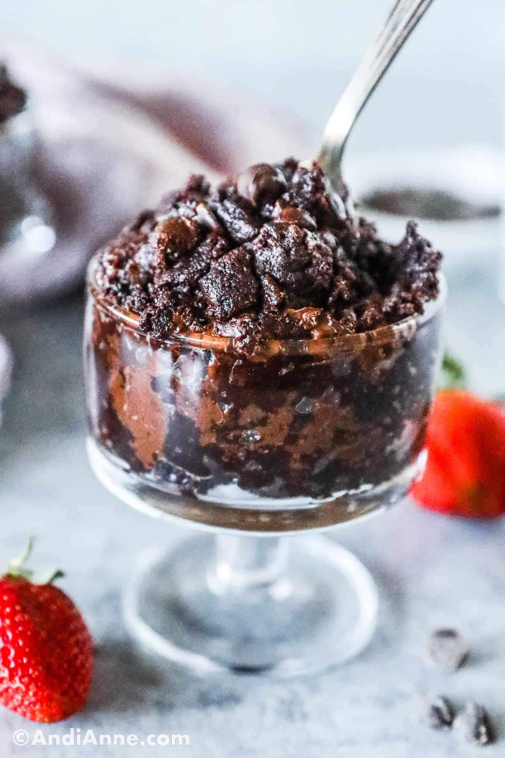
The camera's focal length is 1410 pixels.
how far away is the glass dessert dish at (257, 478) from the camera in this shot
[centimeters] 32.0
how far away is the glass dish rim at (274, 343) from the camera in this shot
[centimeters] 30.9
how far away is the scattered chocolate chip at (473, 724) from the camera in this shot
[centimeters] 33.5
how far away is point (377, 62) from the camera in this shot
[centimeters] 34.1
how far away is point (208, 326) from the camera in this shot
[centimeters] 31.4
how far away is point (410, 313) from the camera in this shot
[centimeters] 32.5
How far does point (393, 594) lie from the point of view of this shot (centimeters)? 39.0
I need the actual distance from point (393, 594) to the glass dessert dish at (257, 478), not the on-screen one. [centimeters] 8.7
